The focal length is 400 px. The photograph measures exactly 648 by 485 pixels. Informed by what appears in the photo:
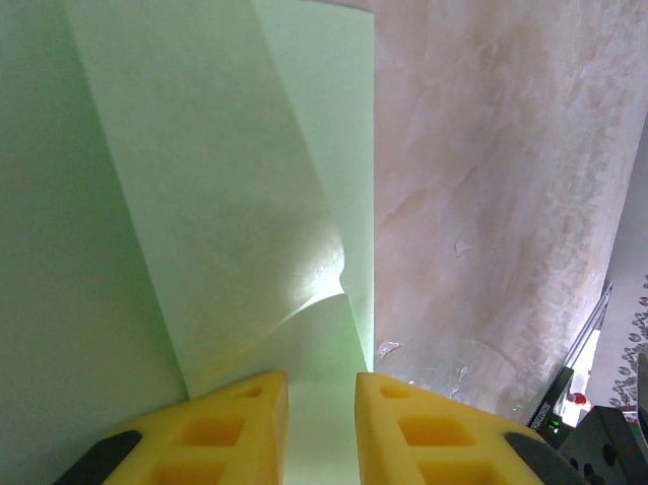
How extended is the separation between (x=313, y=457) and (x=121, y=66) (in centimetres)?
10.4

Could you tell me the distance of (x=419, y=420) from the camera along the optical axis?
0.071 m

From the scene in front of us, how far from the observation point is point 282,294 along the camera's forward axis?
0.087 m

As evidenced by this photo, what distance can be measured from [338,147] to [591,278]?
442 mm

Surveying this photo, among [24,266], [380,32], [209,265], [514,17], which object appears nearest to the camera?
[24,266]

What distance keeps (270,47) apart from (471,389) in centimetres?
19.6

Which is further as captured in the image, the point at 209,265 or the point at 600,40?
the point at 600,40

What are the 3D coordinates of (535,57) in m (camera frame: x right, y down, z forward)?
(0.088, -0.077, 0.167)

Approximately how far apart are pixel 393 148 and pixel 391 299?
0.046 meters

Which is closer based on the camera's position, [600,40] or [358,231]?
[358,231]

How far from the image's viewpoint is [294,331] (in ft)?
0.304

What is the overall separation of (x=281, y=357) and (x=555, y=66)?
186mm

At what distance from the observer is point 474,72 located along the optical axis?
0.131 m

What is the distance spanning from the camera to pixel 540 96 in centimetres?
18.2

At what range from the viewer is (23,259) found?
51mm

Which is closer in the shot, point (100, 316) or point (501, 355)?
point (100, 316)

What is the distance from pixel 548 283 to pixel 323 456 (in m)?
0.235

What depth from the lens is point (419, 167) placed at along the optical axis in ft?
0.391

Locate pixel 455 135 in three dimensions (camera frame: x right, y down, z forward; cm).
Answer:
(4.3, -3.5, 13.1)

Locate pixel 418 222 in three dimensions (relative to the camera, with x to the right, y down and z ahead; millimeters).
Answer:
(30, -6, 126)

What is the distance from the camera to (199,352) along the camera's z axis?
2.95 inches

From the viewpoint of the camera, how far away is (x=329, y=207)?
3.62 inches

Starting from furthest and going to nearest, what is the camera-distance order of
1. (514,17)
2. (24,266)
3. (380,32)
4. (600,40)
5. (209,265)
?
(600,40) → (514,17) → (380,32) → (209,265) → (24,266)
